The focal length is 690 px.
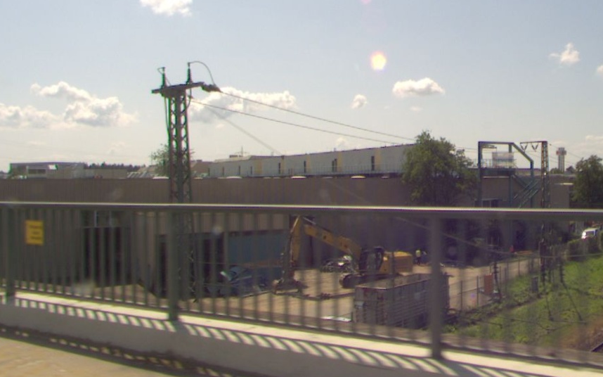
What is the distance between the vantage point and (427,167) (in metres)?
76.6

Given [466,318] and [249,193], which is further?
[249,193]

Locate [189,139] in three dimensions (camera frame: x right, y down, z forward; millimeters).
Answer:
(-3765, -1643, 25269)

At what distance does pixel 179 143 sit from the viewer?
24972mm

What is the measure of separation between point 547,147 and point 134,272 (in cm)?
5767

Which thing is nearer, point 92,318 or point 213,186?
point 92,318

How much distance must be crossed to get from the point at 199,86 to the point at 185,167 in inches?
109

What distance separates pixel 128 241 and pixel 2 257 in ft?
6.77

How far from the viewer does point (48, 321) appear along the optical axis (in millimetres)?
6638

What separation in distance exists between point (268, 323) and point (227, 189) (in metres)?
30.5

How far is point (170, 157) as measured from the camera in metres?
25.0

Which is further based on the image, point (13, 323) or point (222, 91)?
point (222, 91)

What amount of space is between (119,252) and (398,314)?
34563 millimetres

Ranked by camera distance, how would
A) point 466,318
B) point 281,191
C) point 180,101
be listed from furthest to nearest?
point 281,191, point 466,318, point 180,101

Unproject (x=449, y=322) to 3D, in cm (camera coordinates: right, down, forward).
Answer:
(948, 826, 4333)

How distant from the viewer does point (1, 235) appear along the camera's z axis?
7.56 m

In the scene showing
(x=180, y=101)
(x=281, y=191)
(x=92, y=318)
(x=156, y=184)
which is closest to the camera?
(x=92, y=318)

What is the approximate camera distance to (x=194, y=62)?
81.0 feet

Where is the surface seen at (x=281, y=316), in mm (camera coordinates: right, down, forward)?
(-1183, 8451, 48371)

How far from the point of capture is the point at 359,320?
140 ft

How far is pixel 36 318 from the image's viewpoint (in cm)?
677

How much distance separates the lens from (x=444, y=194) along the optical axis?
251ft

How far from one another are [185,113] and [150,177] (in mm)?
48414
